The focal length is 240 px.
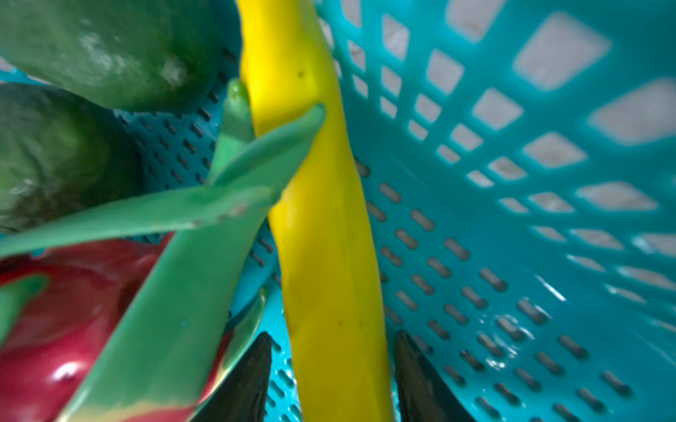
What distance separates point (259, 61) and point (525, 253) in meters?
0.105

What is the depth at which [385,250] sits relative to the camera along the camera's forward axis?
9.5 cm

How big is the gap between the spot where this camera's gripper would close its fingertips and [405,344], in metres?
0.029

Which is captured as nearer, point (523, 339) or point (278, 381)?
point (523, 339)

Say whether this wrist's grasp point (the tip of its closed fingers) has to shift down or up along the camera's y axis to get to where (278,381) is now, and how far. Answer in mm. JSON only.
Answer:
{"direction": "down", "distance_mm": 33}

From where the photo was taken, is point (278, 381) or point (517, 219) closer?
point (517, 219)

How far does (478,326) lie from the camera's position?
3.45 inches

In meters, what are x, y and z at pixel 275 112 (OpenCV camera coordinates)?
(-0.018, -0.028, 0.074)

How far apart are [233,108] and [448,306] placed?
0.334 feet

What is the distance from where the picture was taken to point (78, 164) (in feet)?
0.336

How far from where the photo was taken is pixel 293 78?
0.072 m

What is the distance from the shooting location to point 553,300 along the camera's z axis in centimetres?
7.9

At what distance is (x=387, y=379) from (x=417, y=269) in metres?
0.039

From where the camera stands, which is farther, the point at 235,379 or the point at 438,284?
the point at 438,284

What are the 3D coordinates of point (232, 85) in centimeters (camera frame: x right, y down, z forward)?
(-3.3, -3.8, 7.7)

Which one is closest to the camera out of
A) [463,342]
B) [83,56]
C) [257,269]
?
[83,56]

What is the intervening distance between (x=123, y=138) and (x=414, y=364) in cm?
16.4

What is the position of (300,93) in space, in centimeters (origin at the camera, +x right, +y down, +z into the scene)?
(-1.0, -3.3, 7.3)

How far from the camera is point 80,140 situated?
101 mm

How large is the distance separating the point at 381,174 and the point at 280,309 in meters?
0.077

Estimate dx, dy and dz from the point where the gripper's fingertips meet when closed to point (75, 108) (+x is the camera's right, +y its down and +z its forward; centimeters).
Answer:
(-10.9, -9.1, 0.6)

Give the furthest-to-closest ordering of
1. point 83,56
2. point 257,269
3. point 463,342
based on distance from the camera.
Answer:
1. point 257,269
2. point 463,342
3. point 83,56

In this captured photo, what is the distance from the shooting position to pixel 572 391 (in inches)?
3.16

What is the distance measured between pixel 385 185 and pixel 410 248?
25mm

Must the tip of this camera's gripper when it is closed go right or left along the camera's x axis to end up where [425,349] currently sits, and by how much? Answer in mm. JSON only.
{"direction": "right", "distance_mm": 38}

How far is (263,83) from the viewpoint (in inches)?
2.88

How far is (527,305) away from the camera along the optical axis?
8.2 centimetres
